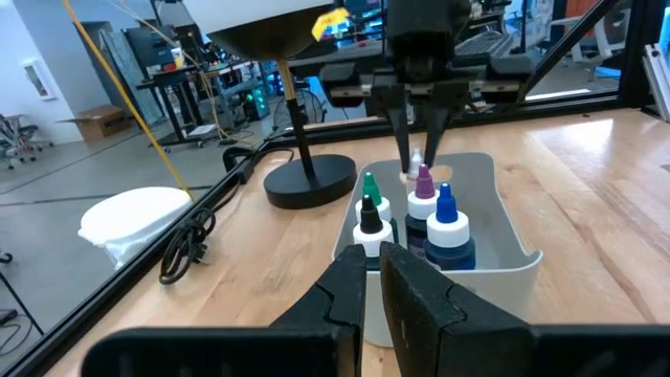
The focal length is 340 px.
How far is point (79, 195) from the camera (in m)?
3.328
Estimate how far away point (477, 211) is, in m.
0.384
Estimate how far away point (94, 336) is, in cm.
33.2
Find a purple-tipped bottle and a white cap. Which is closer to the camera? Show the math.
Purple-tipped bottle: at (422, 199), depth ≈ 25.8 cm
White cap: at (447, 235), depth ≈ 22.1 cm
Depths: 22.1 < 25.8
Closer to the camera: white cap
